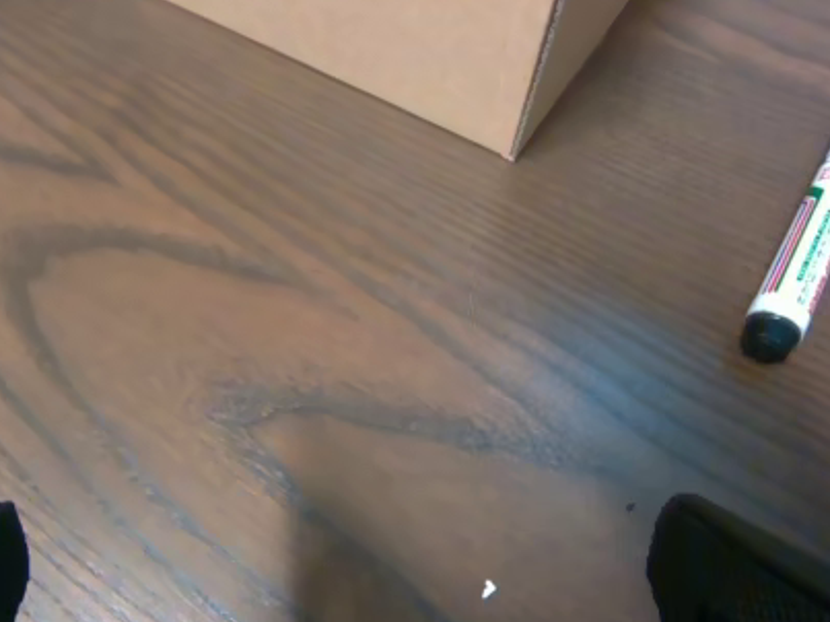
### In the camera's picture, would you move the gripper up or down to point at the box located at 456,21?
up

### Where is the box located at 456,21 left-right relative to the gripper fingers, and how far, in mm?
right 39

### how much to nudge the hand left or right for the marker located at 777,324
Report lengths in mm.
right 129

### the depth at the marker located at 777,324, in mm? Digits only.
192

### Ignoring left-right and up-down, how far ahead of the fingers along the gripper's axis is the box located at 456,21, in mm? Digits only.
155

